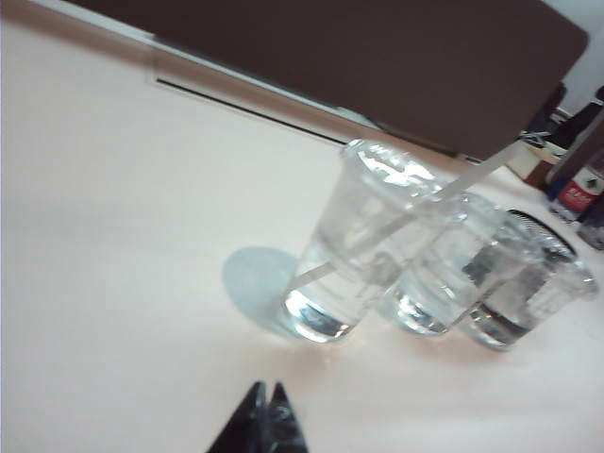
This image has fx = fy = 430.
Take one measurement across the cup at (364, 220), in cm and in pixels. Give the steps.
Physical size ≈ 15.8 cm
Opposite edges: (283, 307), (419, 163)
Size in the image = √((419 − 283)² + (307 − 163)²) = 198 px
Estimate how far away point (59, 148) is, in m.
0.389
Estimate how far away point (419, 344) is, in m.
0.404
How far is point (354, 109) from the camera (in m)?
0.854
